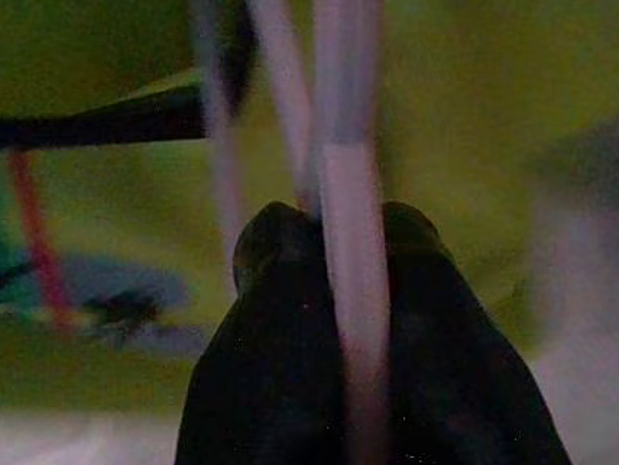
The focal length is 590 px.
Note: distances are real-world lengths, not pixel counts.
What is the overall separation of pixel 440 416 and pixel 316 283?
19 millimetres

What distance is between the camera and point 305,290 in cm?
6.6

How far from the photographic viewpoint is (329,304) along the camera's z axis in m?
0.066

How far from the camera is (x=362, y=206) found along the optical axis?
6.6cm

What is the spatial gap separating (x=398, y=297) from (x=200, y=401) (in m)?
0.024

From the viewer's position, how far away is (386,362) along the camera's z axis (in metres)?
0.063

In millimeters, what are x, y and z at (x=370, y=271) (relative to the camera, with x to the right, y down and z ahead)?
(7, 4, 65)

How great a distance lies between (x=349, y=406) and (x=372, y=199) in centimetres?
2.3

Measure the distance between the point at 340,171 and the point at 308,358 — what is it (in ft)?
0.068

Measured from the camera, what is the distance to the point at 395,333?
64 mm

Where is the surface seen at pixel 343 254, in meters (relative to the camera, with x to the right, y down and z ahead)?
(0.004, 0.002, 0.065)

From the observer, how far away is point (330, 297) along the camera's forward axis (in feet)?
0.217

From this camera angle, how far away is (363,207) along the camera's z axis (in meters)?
0.066

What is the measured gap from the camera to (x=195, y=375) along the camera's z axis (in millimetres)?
66
